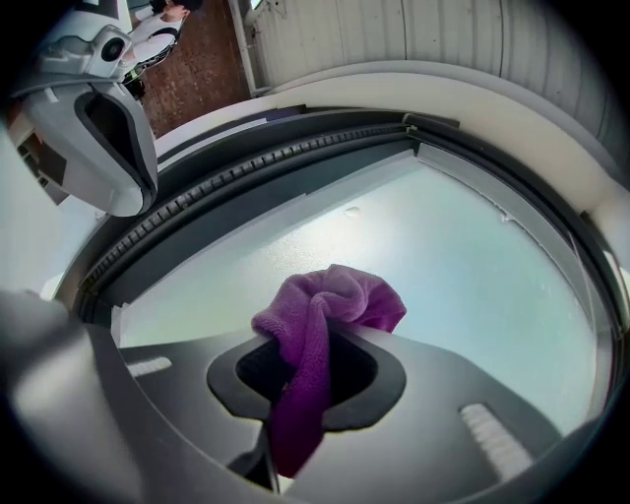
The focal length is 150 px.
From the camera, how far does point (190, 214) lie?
15.8cm

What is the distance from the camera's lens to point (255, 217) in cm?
21.4

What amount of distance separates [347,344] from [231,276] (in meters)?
0.16

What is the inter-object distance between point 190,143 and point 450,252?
2018mm

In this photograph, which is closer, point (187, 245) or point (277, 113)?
point (187, 245)

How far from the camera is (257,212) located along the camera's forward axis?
21.1 centimetres

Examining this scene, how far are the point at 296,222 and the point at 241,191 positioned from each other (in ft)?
0.29

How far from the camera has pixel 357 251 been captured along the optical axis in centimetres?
17.4

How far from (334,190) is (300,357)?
246 mm

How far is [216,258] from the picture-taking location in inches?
7.42

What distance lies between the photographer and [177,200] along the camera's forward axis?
14.2 cm

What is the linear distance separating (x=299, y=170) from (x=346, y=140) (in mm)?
108

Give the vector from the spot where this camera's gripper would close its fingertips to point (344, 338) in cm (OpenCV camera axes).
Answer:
(2.4, -0.4, -3.4)

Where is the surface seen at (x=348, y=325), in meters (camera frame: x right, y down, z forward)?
(0.023, 0.050, 0.089)

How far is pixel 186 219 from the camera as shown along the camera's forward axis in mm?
158

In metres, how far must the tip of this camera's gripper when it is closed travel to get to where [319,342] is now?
0.03

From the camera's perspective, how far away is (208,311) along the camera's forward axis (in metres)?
0.14

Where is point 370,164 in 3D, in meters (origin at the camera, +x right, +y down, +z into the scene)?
(0.120, -0.176, 0.276)

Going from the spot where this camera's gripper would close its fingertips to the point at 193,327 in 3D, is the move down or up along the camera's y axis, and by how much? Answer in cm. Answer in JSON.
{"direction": "down", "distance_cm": 3.9}

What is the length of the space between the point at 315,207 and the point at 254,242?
0.11 metres

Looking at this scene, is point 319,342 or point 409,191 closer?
point 319,342

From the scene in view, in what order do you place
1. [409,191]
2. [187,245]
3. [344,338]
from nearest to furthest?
[344,338]
[187,245]
[409,191]

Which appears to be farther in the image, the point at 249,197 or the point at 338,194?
the point at 338,194

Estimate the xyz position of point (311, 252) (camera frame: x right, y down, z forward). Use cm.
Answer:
(-0.2, 0.5, 18.0)

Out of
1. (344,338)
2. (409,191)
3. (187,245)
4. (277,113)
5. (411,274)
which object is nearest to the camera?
(344,338)

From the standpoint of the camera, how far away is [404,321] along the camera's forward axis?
0.395ft

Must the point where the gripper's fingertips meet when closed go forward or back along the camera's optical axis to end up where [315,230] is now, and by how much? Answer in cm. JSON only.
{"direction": "forward", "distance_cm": 9.4}
